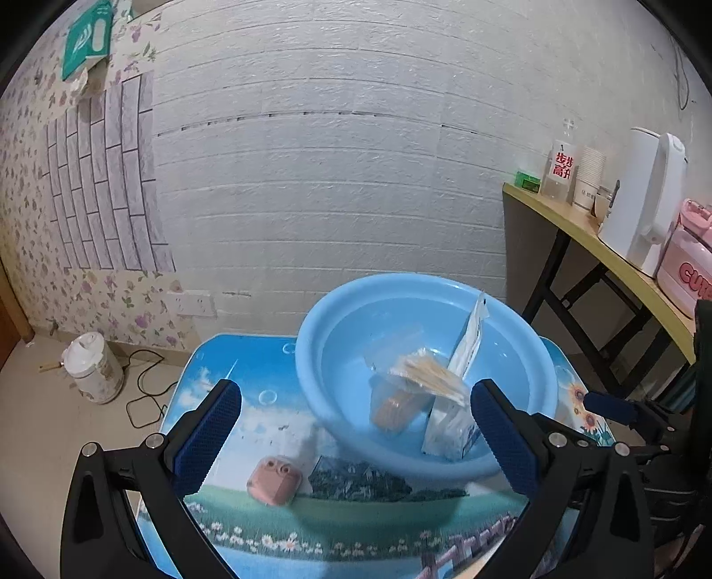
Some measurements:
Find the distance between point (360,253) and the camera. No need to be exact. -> Approximately 0.69 meters
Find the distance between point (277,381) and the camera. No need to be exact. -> Approximately 0.31 meters
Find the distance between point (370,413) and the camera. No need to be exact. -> Approximately 0.27 meters
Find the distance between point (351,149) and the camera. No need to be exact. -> Approximately 0.53 meters
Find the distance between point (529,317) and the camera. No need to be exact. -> Approximately 0.69 meters
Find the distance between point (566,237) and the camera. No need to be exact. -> Approximately 0.53 meters
